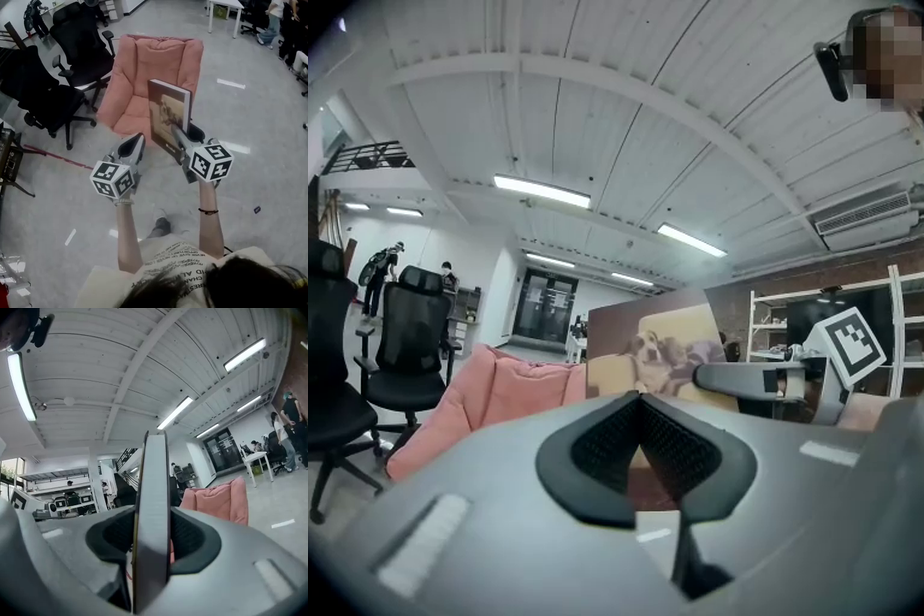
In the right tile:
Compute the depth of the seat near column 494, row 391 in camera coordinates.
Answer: about 75.9 cm
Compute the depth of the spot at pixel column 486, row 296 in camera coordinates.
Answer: about 329.7 cm
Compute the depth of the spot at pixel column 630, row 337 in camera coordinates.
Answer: about 21.0 cm
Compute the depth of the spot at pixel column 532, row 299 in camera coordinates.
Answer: about 533.1 cm
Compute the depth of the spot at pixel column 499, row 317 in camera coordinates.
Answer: about 416.3 cm
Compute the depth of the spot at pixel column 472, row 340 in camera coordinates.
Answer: about 311.2 cm
